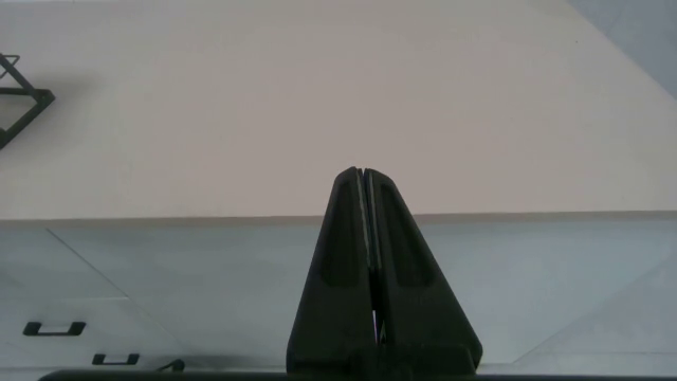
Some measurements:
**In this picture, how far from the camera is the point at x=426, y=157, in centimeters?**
I'd estimate 41.2 centimeters.

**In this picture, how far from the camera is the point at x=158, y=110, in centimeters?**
I'd estimate 47.0 centimeters.

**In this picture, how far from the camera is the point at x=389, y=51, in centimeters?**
I'd estimate 56.6 centimeters.

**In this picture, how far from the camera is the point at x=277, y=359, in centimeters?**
I'd estimate 83.8 centimeters.

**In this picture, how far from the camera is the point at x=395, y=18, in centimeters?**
I'd estimate 64.3 centimeters.

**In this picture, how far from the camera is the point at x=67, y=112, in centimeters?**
I'd estimate 47.3 centimeters.

